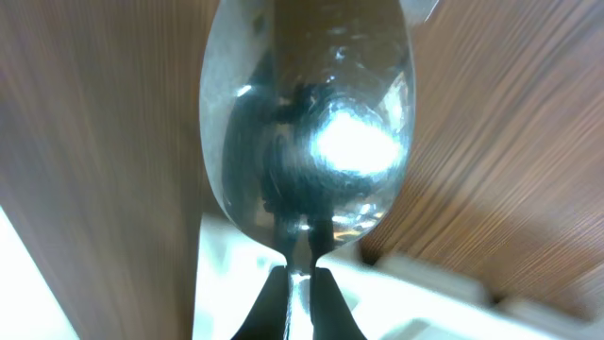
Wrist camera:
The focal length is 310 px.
Q: Farther one, the surface at x=92, y=126 or the surface at x=438, y=144? Tell me briefly.
A: That would be the surface at x=92, y=126.
Q: how far away is the surface at x=197, y=305 from the surface at x=150, y=93
No need to be exact. Tell me briefly.
A: I get 0.18 m.
Q: Please tell me whether the surface at x=197, y=305 or the surface at x=150, y=93 is farther from the camera. Tell me briefly.
A: I'd go with the surface at x=197, y=305.
